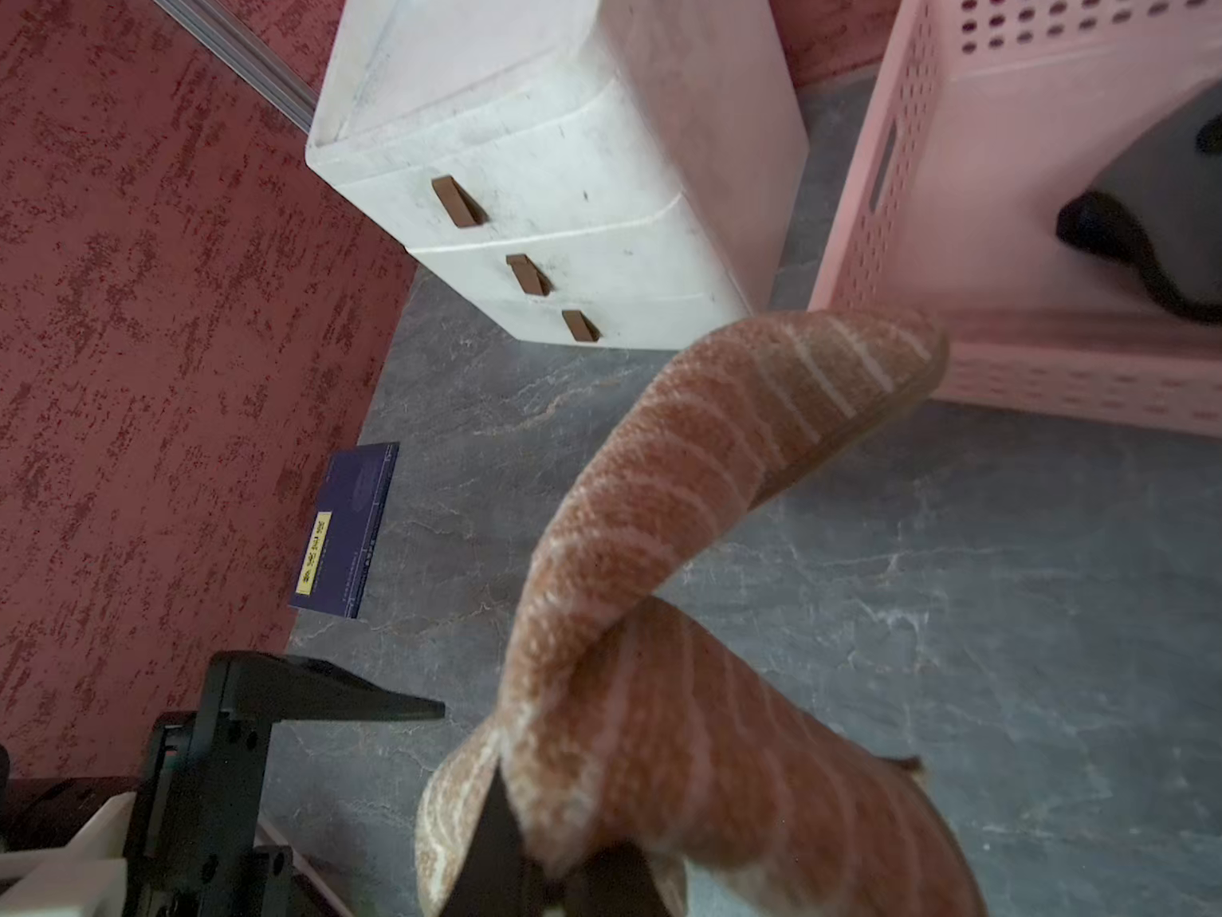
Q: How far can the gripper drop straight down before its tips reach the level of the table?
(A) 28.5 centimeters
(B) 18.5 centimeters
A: A
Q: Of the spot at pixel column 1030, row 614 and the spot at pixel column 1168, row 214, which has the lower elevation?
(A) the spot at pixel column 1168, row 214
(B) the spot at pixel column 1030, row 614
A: B
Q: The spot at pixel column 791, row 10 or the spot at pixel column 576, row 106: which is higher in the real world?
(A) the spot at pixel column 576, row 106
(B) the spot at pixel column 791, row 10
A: A
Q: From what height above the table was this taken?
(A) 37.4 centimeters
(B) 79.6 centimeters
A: A
